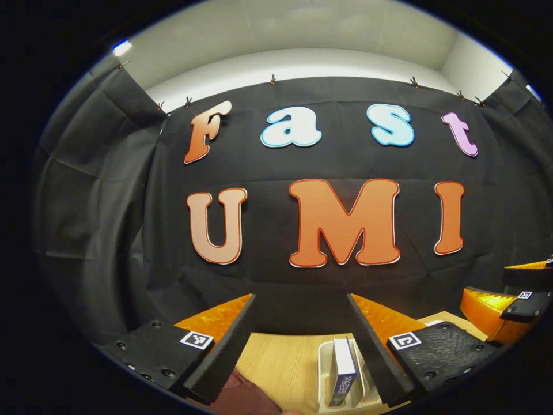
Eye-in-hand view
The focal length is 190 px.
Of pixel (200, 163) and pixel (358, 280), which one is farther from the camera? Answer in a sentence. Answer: Depth comparison of pixel (358, 280) and pixel (200, 163): the farther is pixel (200, 163).
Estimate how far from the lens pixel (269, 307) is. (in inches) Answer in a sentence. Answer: From where the picture was taken, pixel (269, 307) is about 24.2 inches away.
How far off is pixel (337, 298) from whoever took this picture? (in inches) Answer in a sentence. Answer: From the viewpoint of this photo, pixel (337, 298) is 22.0 inches away.
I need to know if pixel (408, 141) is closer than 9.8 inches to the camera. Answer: no
